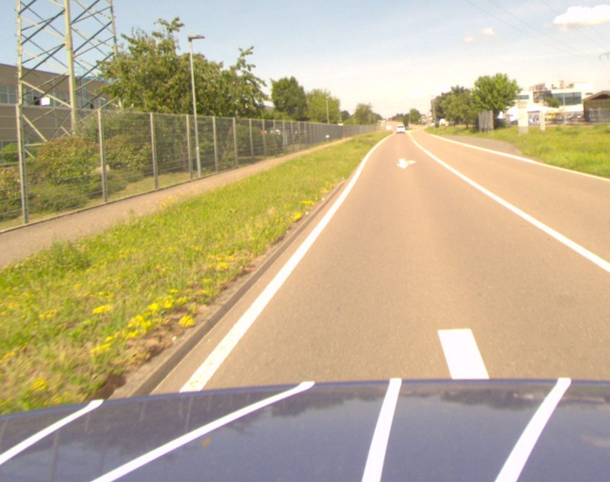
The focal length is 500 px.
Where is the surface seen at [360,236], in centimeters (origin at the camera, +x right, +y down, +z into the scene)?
(89, -8, 782)

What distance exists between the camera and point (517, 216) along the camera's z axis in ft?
28.0

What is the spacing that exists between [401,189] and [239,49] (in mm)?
15646

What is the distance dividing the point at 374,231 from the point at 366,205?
2604mm

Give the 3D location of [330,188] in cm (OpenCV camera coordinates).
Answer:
(71, -130, 1262)

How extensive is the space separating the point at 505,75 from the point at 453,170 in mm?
48251

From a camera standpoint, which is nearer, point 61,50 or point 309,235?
point 309,235

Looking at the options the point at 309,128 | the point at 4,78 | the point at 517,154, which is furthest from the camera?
the point at 4,78

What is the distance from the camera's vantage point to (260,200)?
11365 mm

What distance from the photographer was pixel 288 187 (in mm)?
13029

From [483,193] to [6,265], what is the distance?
30.1 feet

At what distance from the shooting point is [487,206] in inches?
377

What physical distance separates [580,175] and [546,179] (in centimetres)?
142

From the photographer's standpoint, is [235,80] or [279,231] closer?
[279,231]

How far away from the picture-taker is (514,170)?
1618cm

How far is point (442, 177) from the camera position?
1511 centimetres

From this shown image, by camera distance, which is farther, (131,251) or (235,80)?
(235,80)

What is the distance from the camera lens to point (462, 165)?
18985 mm

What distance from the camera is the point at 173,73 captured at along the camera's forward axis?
22.1 metres

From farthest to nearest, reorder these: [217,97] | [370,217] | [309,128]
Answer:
[309,128]
[217,97]
[370,217]

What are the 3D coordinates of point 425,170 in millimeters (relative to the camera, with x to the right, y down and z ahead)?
(4454, -2499, 17816)

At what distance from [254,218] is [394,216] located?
2.53 m

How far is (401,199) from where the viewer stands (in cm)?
1138
